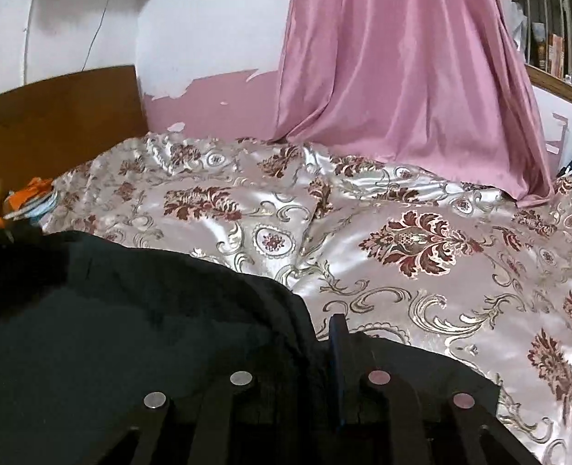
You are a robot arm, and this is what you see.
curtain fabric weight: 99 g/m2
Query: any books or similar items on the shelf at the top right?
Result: Yes, there's a row of what look like books on the shelf at the top right.
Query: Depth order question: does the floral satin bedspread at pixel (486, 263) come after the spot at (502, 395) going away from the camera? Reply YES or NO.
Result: YES
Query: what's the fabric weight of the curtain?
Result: The curtain's fabric weight is 99 g/m2.
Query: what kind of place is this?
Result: It looks like a bedroom, with a bed in front of a pink curtain.
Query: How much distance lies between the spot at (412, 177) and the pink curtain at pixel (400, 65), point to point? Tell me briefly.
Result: The distance is about 0.463 m.
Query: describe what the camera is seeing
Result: A black gripper with screws is in the foreground over a bed with a shiny floral cover, with a pink curtain, a brown headboard-like panel and part of a shelf behind it.
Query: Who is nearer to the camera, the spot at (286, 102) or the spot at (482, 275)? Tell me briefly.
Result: The spot at (482, 275), it seems.
